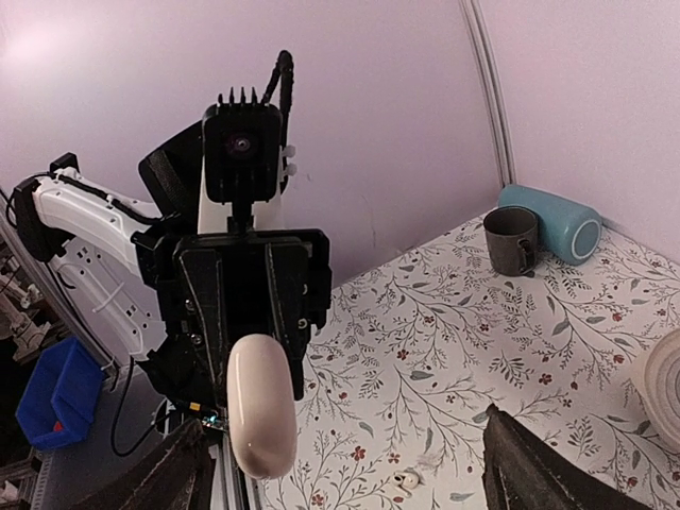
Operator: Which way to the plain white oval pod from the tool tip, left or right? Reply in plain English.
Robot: In this image, the plain white oval pod sits on the gripper's left.
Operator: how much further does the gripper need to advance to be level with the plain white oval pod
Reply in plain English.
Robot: The forward distance from the fingertips along the gripper's axis to the plain white oval pod is 0.6in.
